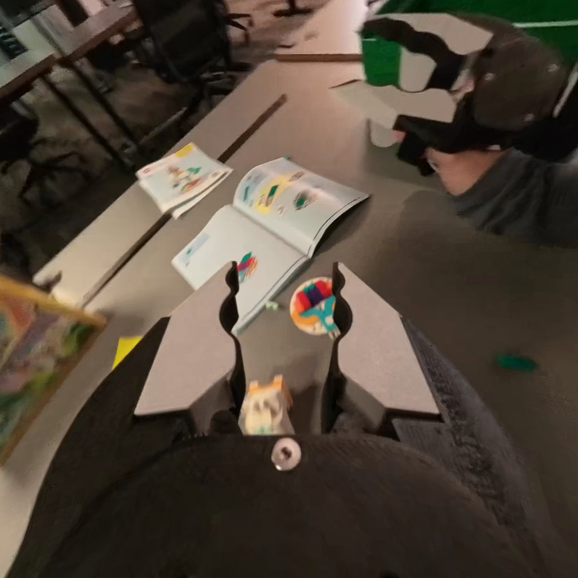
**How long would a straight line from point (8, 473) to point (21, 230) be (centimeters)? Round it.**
272 centimeters

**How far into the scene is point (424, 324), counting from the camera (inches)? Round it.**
9 inches

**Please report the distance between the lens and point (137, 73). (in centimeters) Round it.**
318 centimeters

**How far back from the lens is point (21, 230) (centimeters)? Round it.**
205 centimeters

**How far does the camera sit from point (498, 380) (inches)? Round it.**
8 inches

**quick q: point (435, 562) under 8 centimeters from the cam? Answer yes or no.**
yes

